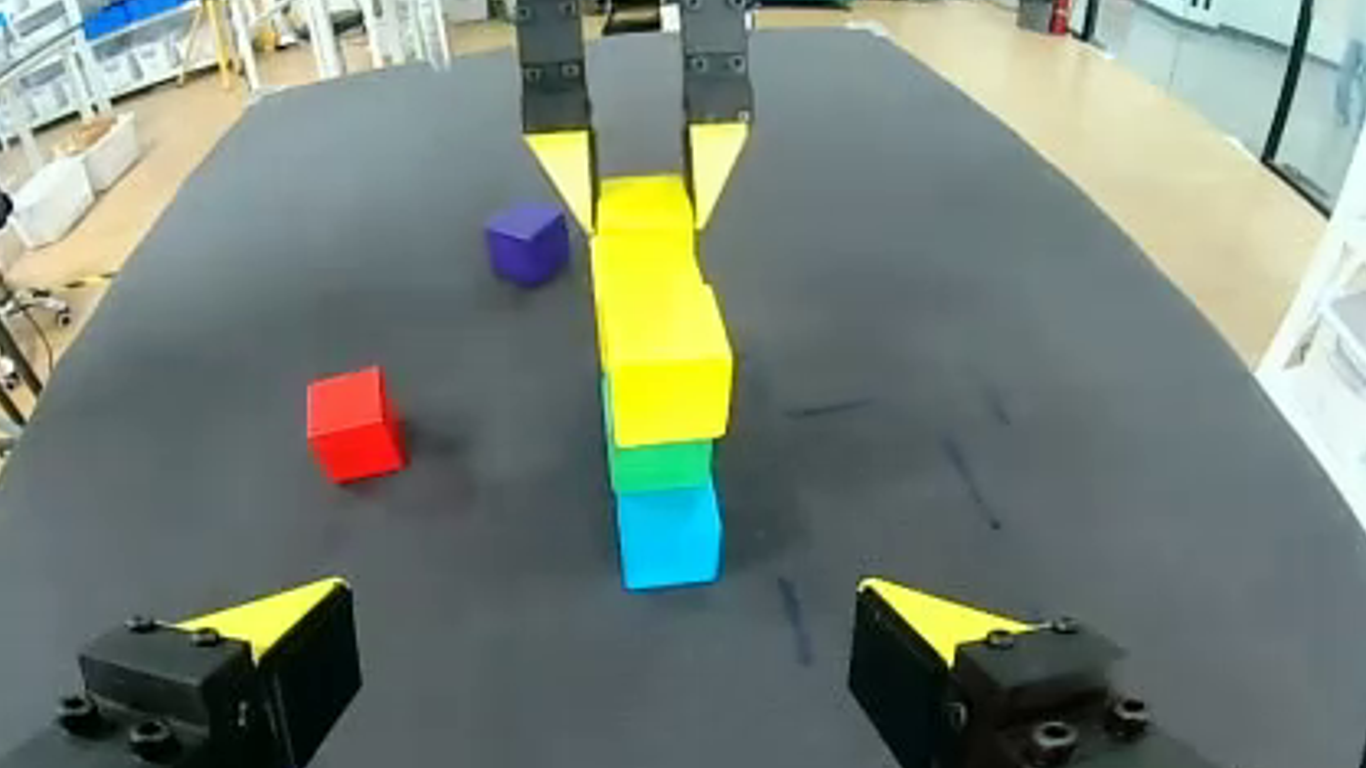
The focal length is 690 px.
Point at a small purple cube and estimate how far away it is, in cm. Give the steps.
Location: (524, 240)
Opposite edges: (527, 204), (527, 285)
Apparent size = 285 − 204 = 81 px
Real size ≈ 4.1 cm
Distance from the camera = focal length × real size ÷ apparent size = 690 × 4.1 ÷ 81 = 34.9 cm
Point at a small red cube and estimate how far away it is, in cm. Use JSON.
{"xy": [357, 439], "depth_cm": 24.1}
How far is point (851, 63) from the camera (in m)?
0.586
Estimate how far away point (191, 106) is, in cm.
309.4
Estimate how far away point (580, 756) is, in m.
0.174
